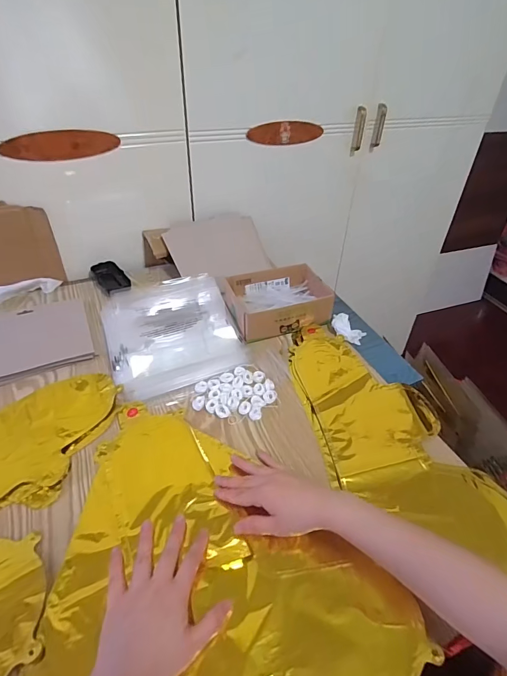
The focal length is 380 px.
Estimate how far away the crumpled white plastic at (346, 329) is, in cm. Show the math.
Endpoints: (333, 316), (360, 343)
Physical span ~ 7.5 cm
Span in pixels = sqrt((360 - 333)**2 + (343 - 316)**2) = 38 px
Distance from the camera = focal length * physical span / span in pixels = 380 * 7.5 / 38 = 75.0 cm
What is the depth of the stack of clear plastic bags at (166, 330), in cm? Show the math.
Endpoints: (108, 356), (227, 312)
Physical span ~ 23.3 cm
Span in pixels = sqrt((227 - 108)**2 + (356 - 312)**2) = 127 px
Distance from the camera = focal length * physical span / span in pixels = 380 * 23.3 / 127 = 69.7 cm
